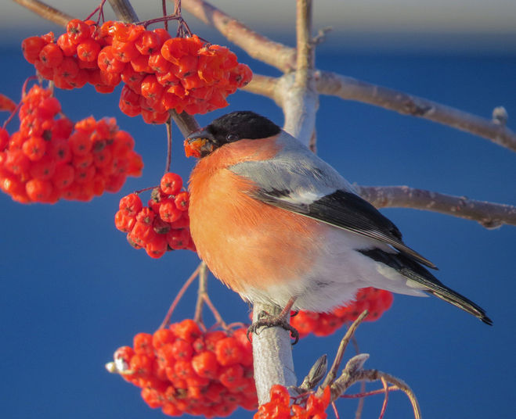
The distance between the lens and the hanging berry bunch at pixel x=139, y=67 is 36 centimetres.
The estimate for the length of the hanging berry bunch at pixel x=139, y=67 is 9 centimetres.
